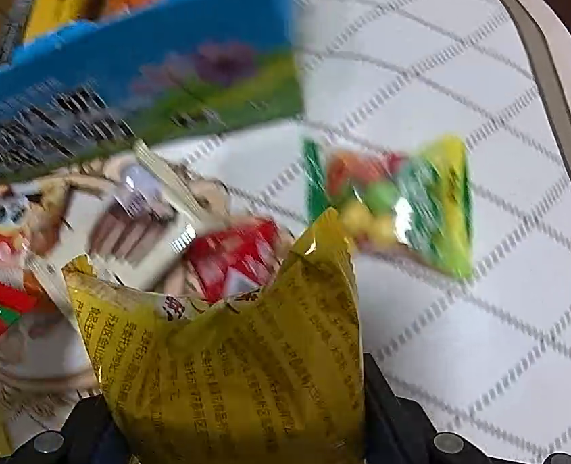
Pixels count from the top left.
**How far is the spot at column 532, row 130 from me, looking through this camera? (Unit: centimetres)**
approx. 22.5 cm

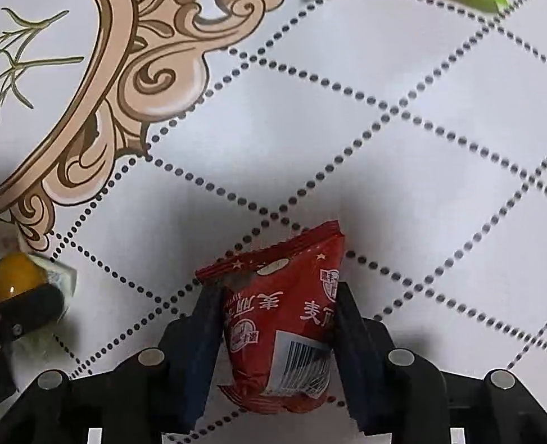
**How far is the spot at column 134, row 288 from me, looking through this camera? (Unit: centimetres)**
approx. 13.1 cm

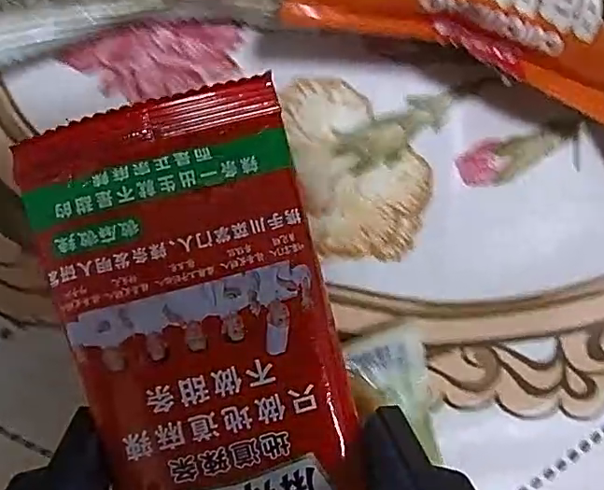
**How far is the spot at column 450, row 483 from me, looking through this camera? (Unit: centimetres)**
approx. 8.3 cm

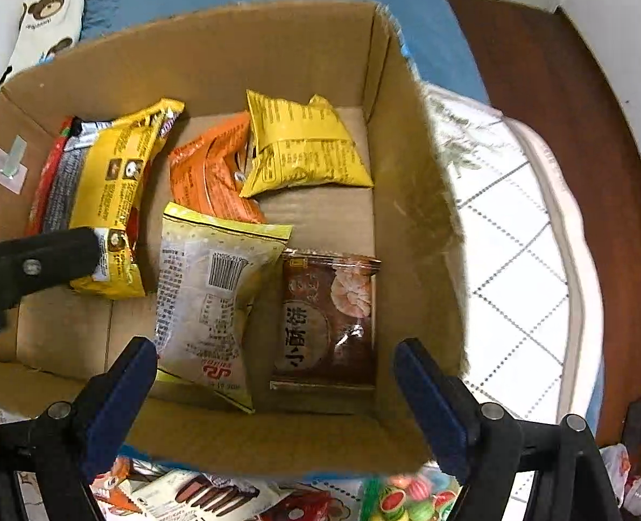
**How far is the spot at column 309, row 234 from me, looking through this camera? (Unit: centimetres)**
approx. 22.9 cm

